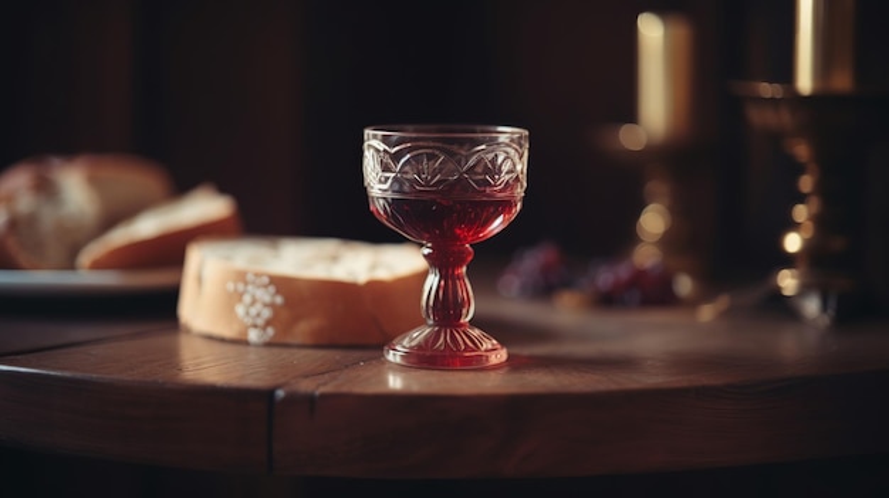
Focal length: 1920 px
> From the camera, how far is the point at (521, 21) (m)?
about 1.898 meters
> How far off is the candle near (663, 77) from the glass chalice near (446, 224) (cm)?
about 49.9 centimeters
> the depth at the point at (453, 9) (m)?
about 1.924 meters
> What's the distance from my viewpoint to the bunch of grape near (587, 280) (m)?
about 1.369 meters
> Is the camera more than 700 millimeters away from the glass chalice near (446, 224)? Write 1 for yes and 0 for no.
1
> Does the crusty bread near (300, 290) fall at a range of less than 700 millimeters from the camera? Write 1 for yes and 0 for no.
0
